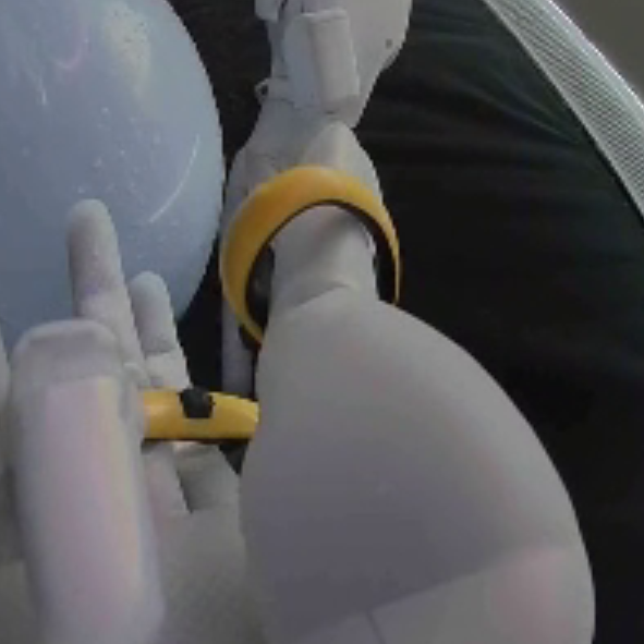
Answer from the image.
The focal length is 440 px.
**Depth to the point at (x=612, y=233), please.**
about 1266 millimeters

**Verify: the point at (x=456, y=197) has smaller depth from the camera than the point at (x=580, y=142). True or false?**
true

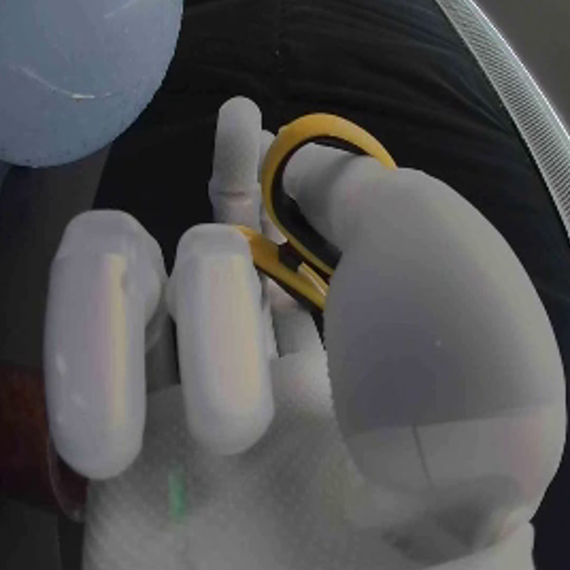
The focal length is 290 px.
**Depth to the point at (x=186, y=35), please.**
about 915 millimeters

